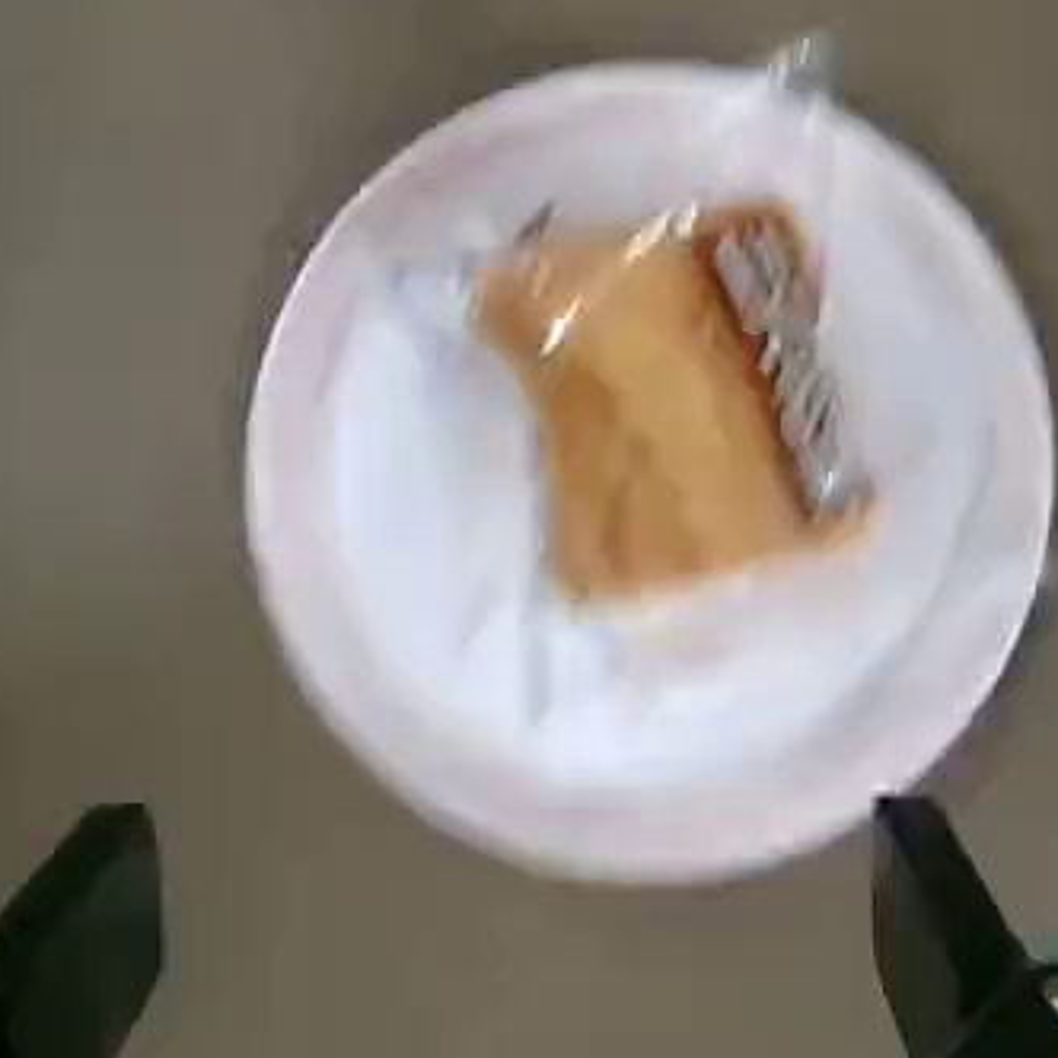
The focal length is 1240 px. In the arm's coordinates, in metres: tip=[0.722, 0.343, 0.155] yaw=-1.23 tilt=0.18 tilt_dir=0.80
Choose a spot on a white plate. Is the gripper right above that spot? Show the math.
White plate: at (396, 658)
Going straight down, the gripper lands at: (606, 627)
Error right in the picture ≈ -0.052 m
Error up in the picture ≈ -0.008 m
Picture right, in the arm's axes = (cos(yaw), sin(yaw)) = (cos(-1.23), sin(-1.23)) = (0.334, -0.942)
Picture up, in the arm's axes = (-sin(yaw), cos(yaw)) = (0.942, 0.334)
Move = error right · picture right + error up · picture up = -0.052 · (0.334, -0.942) + (-0.008) · (0.942, 0.334) = (-0.025, 0.046) m
Goal = tip + move = (0.722, 0.343) + (-0.025, 0.046) = (0.697, 0.389) m
Distance to move = √((-0.025)² + 0.046²) = 0.052 m
Lined up (within 0.02 m)? 0.052 ≥ 0.02, so no
